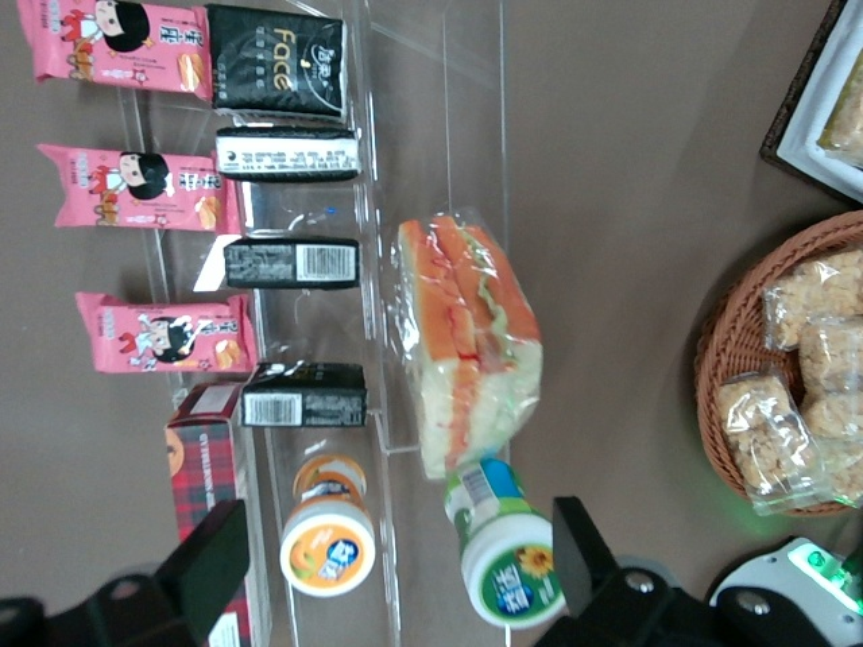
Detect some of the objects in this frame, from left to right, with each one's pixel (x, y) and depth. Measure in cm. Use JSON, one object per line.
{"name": "pink snack package", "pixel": [100, 188], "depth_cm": 33.1}
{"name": "pink snack package", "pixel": [107, 42], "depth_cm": 31.4}
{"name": "pink snack package", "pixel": [197, 337], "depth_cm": 36.2}
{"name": "red plaid box", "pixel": [198, 436], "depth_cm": 33.2}
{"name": "black snack package", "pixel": [264, 62], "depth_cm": 28.2}
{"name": "black snack package", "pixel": [277, 152], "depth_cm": 27.3}
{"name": "black snack package", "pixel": [308, 394], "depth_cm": 30.6}
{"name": "black snack package", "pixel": [322, 263], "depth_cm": 29.0}
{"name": "orange labeled jar", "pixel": [328, 539], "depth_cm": 29.8}
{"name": "clear plastic organizer", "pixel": [425, 85], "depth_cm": 41.0}
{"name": "packaged sandwich", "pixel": [471, 337], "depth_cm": 20.3}
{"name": "green labeled jar", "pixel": [507, 565], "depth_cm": 24.8}
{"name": "brown wicker basket", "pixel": [731, 343], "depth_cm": 43.9}
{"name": "packaged sandwich", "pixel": [781, 467], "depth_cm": 45.5}
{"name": "packaged sandwich", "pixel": [828, 286], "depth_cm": 45.6}
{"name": "packaged rice snack", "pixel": [828, 414], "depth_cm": 44.8}
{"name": "packaged sandwich", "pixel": [831, 349], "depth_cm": 44.0}

